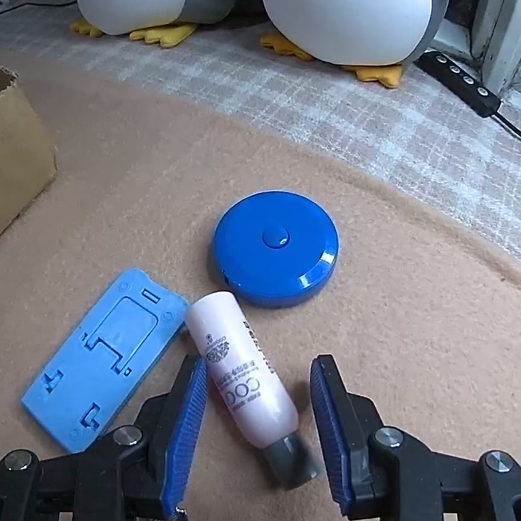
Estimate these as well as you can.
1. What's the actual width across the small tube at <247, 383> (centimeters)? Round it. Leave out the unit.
2
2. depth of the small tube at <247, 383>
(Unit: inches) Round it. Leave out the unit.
5
